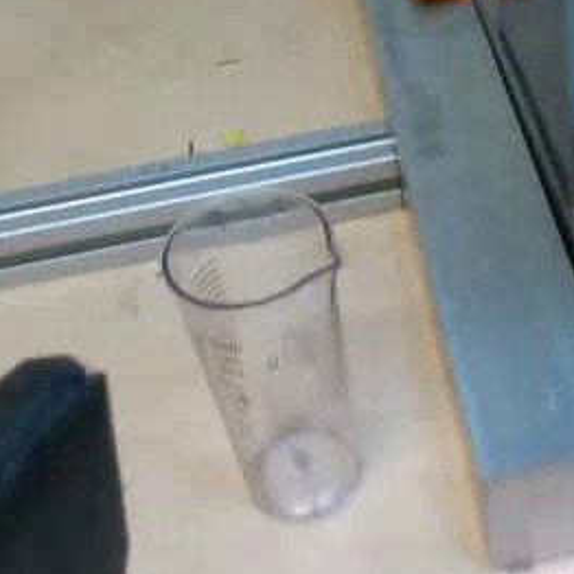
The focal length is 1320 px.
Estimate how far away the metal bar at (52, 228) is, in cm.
55.3
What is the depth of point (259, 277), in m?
0.433
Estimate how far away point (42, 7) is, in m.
0.732
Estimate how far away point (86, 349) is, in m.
0.531
